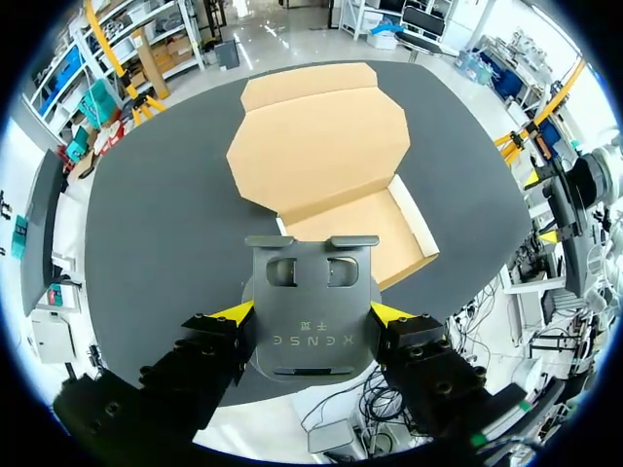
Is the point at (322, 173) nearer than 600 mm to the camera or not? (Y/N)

Y.

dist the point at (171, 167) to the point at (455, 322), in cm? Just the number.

147.6

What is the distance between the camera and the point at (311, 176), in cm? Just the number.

26.0

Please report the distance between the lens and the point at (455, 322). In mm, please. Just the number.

937

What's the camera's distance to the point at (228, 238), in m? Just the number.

0.297

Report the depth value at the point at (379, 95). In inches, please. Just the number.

9.4

